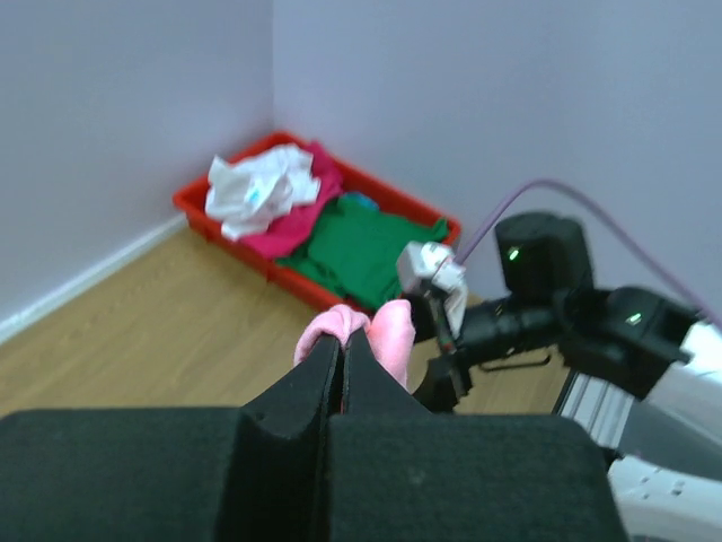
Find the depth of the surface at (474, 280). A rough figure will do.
84 centimeters

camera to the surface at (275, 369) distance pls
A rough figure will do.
66 centimeters

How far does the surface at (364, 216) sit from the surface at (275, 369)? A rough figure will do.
32 centimeters

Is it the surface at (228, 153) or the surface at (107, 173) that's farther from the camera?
The surface at (228, 153)

